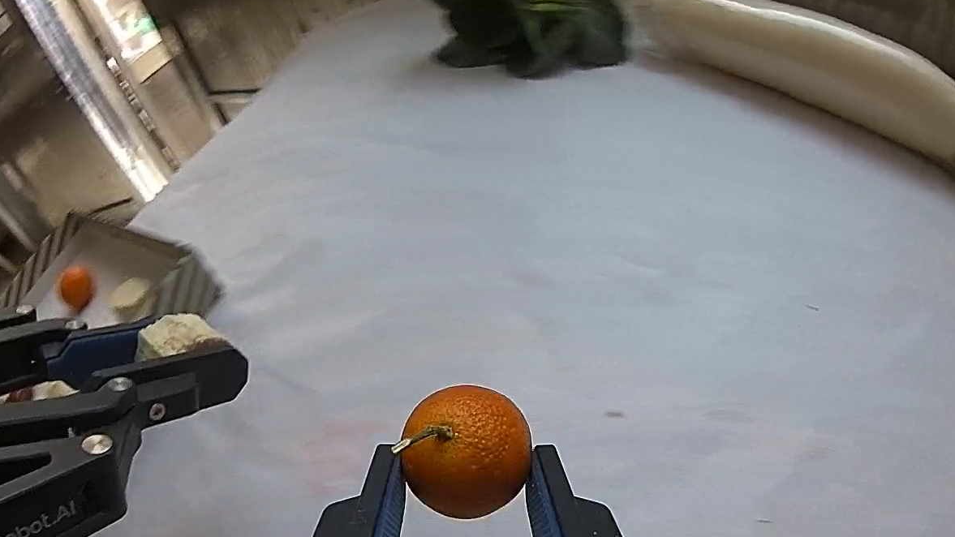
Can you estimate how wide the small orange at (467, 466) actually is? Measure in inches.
1.2
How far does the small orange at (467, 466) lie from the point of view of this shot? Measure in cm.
10.7
